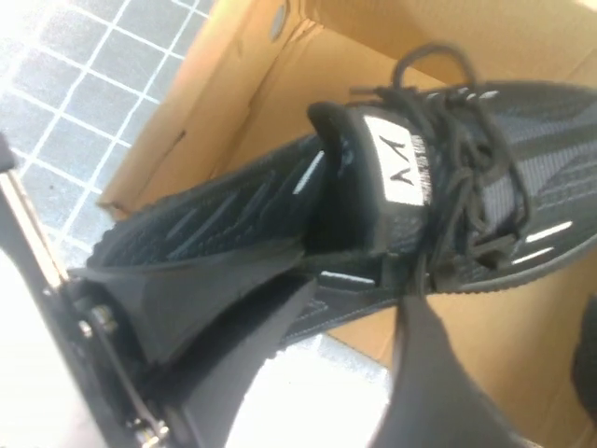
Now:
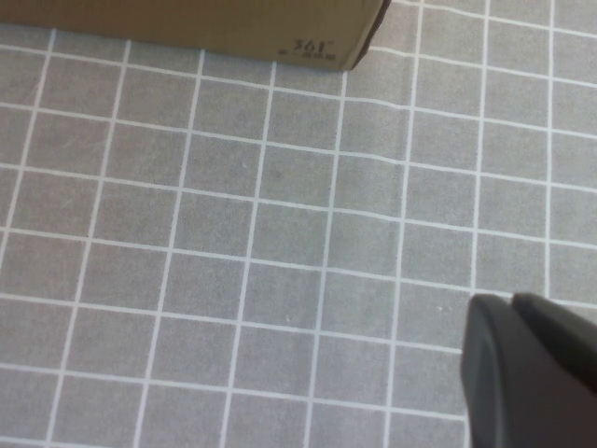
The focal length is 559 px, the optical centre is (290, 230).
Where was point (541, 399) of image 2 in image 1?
on the gripper
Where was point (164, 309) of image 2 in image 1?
out of view
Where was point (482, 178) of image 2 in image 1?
out of view
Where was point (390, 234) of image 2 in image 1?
out of view
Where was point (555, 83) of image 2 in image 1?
out of view
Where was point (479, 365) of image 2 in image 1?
on the gripper
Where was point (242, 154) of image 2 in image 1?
out of view
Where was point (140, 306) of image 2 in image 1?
out of view
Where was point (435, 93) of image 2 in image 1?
out of view
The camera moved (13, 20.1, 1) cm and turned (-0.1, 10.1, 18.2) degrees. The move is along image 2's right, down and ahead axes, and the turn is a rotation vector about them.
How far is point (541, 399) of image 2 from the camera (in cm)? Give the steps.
Same point in image 1: it moves with the camera, so can't triangulate
Estimated depth ~ 6.3 cm
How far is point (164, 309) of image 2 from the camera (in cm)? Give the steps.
Same point in image 1: out of view, so can't triangulate
Estimated depth ~ 33.7 cm
